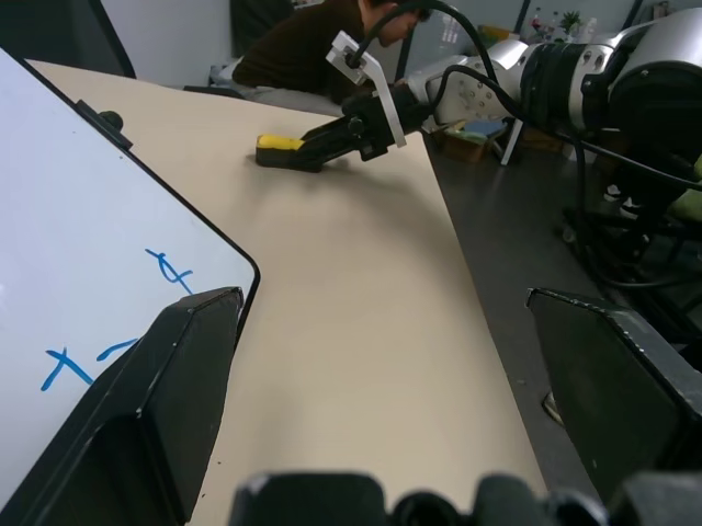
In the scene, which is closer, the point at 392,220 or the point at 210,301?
the point at 210,301

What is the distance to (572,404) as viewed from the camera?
84 mm

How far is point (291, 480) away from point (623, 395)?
0.174ft

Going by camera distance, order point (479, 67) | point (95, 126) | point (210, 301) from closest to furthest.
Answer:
point (210, 301), point (95, 126), point (479, 67)

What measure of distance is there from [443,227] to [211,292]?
1.233ft

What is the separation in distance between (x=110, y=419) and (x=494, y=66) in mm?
400

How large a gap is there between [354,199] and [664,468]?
420mm

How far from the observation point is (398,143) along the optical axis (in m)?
0.449

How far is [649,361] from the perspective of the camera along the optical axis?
0.064 m

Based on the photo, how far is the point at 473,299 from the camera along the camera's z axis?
0.355 m

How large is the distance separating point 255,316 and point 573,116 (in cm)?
28.6

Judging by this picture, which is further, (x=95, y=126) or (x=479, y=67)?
(x=479, y=67)

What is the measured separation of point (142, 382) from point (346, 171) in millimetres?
475

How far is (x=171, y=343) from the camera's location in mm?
67

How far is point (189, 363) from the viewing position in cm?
7.0

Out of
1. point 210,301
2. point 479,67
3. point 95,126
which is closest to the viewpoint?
point 210,301

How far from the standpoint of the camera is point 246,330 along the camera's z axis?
0.285 metres

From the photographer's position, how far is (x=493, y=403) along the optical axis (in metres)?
0.269

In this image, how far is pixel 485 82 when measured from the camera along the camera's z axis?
37.1 centimetres

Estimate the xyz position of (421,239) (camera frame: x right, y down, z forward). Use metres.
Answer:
(0.067, -0.024, 0.425)

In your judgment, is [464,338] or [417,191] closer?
[464,338]

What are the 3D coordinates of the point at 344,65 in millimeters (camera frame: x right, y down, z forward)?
(-7, -194, 420)

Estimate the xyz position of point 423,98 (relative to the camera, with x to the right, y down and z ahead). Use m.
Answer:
(0.070, -0.164, 0.426)
